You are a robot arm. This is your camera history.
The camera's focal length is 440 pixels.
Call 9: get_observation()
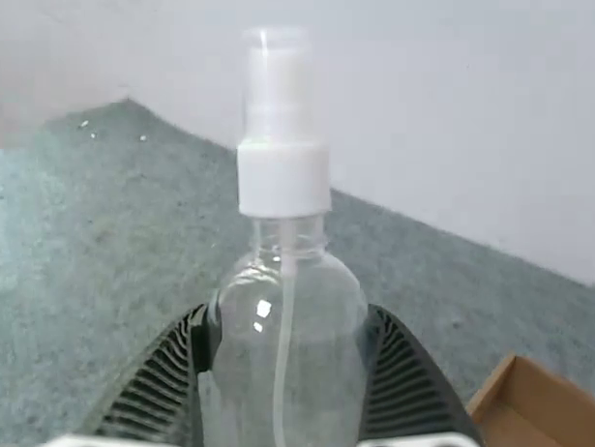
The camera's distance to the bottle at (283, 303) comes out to 11.3 cm.
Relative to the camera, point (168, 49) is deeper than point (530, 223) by 12.7 cm.
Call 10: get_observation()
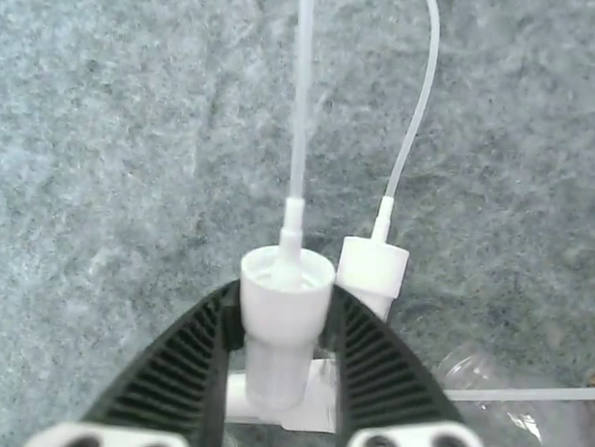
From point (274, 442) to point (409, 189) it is 11.6 cm.
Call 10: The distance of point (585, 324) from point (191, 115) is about 18.5 cm.
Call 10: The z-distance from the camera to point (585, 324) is 17.3 cm.
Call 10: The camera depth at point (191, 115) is 19.2 cm.
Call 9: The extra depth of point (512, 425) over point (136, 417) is 26.9 cm.
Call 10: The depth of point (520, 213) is 17.8 cm.
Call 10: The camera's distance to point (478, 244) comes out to 17.8 cm.
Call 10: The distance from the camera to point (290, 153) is 18.8 cm.
